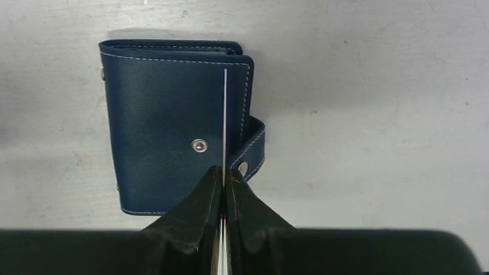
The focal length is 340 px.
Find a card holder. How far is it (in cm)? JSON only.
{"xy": [164, 83], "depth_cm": 16.8}
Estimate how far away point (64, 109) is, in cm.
19.4
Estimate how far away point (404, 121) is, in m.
0.195
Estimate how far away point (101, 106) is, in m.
0.193
